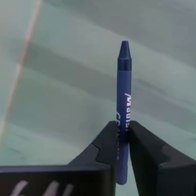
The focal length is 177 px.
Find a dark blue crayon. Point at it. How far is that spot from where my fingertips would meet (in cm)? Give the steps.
Where the fingertips would meet: at (125, 128), depth ≈ 10.9 cm
Dark blue crayon: at (122, 93), depth ≈ 9.3 cm
Ahead = object depth − fingertip depth = 9.3 − 10.9 = -1.6 cm
Right of the fingertips ≈ -0.3 cm
Down from the fingertips ≈ -2.1 cm
Straight-line distance = √(ahead² + right² + down²) = √((-1.6)² + (-0.3)² + (-2.1)²) = 2.7 cm
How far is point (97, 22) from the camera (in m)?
0.114
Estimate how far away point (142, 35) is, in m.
0.117
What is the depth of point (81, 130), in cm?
13.3
